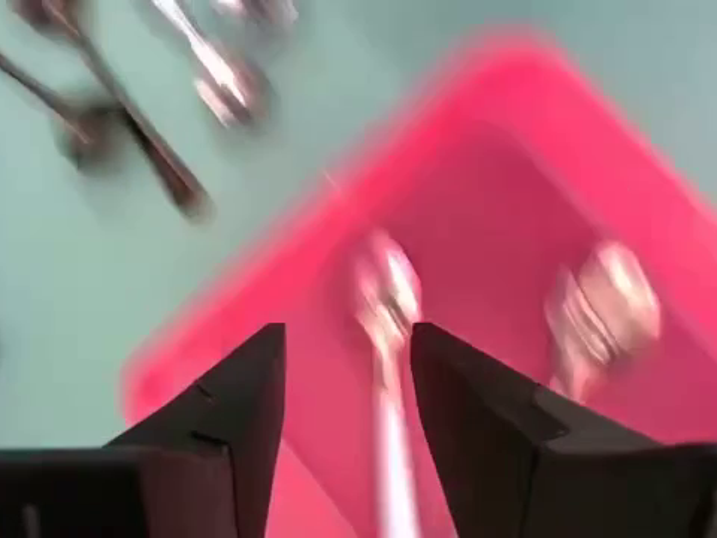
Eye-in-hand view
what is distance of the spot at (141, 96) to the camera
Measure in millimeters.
Maybe 248 mm.
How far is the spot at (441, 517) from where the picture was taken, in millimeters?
Roughly 212 mm.
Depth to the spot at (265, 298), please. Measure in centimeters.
Somewhere near 23.3 cm.
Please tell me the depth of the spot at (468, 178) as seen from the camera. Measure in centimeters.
Somewhere near 21.4 cm.
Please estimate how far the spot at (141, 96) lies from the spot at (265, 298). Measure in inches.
approx 5.0 in
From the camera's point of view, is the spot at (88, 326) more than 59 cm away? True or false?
False.
